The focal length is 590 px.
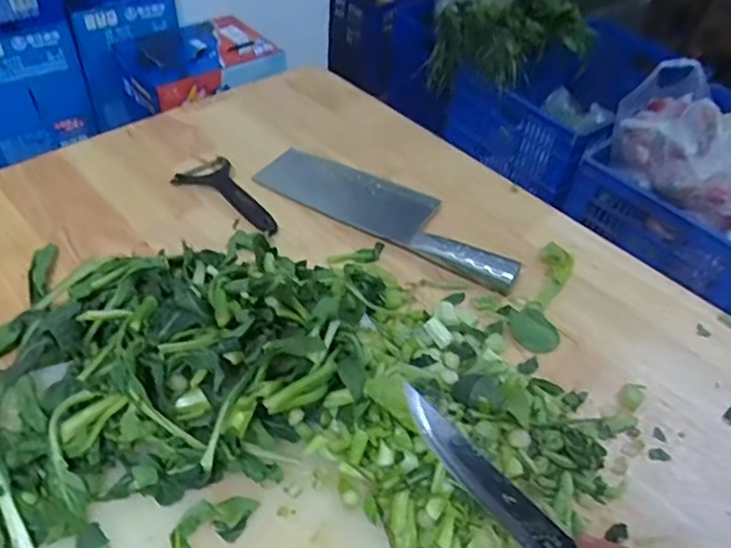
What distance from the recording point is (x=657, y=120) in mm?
1269

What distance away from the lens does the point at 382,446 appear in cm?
39.7

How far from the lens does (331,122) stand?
2.515ft

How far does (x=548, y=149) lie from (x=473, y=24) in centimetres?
49.1

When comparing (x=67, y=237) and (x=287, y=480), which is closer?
(x=287, y=480)

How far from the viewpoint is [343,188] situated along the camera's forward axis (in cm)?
66.0

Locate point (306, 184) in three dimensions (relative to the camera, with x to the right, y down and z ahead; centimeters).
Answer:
(-6.7, -10.3, 67.2)

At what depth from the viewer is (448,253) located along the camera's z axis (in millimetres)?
580

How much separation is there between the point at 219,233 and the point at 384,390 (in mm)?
279

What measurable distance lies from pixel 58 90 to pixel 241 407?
1122 mm

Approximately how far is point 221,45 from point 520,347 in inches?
39.84

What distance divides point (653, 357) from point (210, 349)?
0.390m

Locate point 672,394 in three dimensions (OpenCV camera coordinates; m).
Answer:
(0.265, 0.104, 0.505)

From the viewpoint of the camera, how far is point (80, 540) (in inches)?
13.86

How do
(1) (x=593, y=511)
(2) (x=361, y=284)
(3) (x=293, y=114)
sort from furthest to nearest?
(3) (x=293, y=114) → (2) (x=361, y=284) → (1) (x=593, y=511)

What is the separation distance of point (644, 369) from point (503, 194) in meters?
0.263

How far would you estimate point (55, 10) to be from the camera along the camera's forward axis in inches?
44.80

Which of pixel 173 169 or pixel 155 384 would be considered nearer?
pixel 155 384

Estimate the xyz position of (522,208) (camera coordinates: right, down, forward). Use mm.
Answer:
(181, -75, 678)

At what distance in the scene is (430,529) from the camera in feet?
1.238

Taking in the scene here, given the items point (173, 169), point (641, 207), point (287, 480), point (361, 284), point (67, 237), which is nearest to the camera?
point (287, 480)

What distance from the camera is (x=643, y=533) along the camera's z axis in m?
0.423
